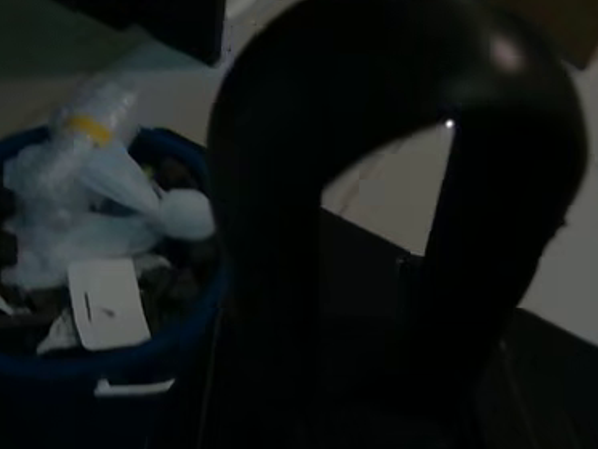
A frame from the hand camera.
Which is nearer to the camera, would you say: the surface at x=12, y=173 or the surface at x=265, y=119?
the surface at x=265, y=119
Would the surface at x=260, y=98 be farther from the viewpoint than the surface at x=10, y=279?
no
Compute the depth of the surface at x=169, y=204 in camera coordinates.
57.2 cm
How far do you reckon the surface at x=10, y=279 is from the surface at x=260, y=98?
55.7 cm
